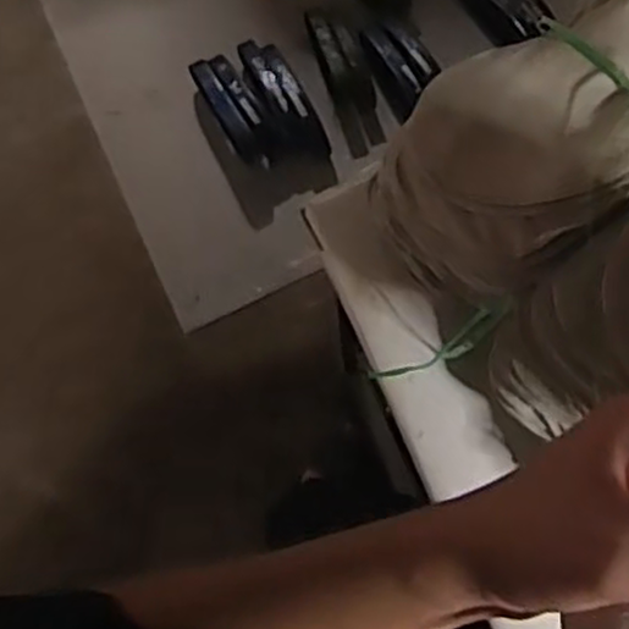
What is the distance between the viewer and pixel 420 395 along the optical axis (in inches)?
24.89

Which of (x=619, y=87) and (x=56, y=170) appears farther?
(x=56, y=170)

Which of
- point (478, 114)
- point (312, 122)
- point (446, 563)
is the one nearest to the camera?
point (446, 563)

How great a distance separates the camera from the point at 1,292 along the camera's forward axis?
1.644 metres

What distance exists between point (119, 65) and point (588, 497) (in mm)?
1544

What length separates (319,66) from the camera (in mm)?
1637

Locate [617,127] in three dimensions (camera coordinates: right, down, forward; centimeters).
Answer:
(16.9, -10.3, 46.1)

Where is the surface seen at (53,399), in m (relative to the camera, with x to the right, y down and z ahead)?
(-0.462, 0.144, 1.613)

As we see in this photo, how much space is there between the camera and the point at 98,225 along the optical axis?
5.329ft

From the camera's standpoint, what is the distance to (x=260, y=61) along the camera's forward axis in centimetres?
159.0

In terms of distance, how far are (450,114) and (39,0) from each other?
1497 millimetres

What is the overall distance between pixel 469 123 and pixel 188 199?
3.862 feet

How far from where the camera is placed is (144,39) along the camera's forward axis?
167.0cm

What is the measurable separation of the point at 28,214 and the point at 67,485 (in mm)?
496

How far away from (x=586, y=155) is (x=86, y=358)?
1291 millimetres

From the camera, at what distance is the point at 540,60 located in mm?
481

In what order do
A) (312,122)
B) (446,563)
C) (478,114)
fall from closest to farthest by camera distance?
(446,563)
(478,114)
(312,122)

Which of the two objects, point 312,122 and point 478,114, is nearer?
point 478,114

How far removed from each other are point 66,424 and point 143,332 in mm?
206

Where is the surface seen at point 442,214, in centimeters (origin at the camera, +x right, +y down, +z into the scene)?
(7.3, -5.7, 48.0)

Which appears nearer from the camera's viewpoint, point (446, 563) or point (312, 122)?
point (446, 563)

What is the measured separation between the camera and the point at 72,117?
1.662 m

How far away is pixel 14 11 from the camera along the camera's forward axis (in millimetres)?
1733
